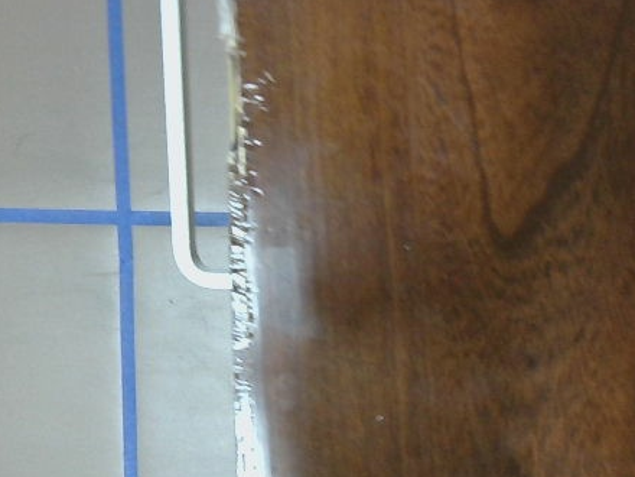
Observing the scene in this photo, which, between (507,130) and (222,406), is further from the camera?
(222,406)

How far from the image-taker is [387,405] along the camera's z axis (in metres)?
0.26

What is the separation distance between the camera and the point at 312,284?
256 millimetres

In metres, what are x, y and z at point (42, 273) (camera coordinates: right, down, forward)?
(-0.194, 0.025, 0.481)

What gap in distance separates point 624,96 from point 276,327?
6.12 inches

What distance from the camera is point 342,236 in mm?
254

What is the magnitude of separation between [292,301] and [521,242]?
0.09 metres

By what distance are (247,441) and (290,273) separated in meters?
0.07

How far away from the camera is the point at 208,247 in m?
0.47

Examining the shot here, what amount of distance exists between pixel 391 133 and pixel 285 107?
1.60 inches

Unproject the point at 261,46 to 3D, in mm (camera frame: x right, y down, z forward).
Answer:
(-20, -70, 249)

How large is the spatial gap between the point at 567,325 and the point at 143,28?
346 mm

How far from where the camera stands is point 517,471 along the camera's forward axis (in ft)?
0.85

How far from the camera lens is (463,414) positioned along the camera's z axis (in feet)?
0.85

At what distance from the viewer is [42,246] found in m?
0.48

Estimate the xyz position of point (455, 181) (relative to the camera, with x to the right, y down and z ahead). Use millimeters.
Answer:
(52, -21, 250)

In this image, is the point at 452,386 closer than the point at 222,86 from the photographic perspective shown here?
Yes

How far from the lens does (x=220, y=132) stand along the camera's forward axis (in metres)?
0.47

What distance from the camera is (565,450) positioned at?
0.843 ft

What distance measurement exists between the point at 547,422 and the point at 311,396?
93 mm

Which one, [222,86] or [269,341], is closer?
[269,341]
